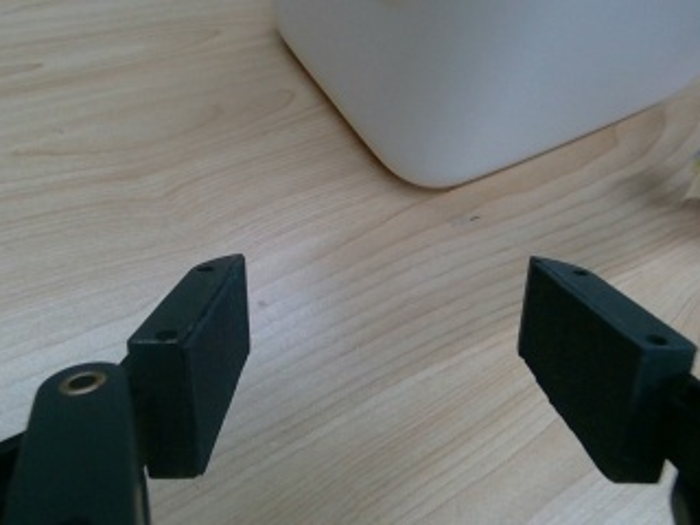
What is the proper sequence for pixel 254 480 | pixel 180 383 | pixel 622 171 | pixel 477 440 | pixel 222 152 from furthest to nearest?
pixel 622 171
pixel 222 152
pixel 477 440
pixel 254 480
pixel 180 383

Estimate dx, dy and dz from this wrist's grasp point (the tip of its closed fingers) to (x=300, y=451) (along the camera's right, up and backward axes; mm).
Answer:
(-25, -61, -57)

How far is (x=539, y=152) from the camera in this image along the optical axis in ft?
0.891

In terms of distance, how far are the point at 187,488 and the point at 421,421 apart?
8.8 cm

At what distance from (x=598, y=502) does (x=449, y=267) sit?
0.359 ft

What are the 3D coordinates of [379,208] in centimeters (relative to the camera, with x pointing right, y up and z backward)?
(1.4, 2.6, -23.4)

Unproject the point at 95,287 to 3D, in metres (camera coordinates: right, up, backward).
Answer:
(-0.101, -0.010, -0.185)

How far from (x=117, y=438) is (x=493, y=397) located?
0.548ft

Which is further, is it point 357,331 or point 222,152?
point 222,152

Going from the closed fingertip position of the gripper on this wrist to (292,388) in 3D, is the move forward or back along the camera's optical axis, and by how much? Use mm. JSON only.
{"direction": "forward", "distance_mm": 68}

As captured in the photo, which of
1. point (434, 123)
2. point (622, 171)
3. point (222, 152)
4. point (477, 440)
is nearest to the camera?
point (477, 440)

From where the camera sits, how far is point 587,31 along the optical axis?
0.190 m

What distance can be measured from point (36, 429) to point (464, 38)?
6.79 inches

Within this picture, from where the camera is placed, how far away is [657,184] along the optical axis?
0.284 metres

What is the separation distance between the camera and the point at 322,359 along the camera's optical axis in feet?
0.621

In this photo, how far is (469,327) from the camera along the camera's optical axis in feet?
0.688

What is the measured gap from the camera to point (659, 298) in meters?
0.238

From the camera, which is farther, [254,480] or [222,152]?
[222,152]

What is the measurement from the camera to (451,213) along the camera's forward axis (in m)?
0.242

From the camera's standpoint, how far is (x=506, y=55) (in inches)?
6.99

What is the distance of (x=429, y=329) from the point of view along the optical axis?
0.206m

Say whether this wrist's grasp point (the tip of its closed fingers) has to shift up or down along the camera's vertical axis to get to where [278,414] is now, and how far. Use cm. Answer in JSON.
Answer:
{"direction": "down", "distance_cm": 4.9}

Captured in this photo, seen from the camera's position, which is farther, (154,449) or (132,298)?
(132,298)

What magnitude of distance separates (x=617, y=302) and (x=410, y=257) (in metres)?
0.144

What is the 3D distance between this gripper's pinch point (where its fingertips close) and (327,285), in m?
0.095

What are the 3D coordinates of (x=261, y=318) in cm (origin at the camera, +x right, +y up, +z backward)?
(-3.6, -2.3, -19.3)
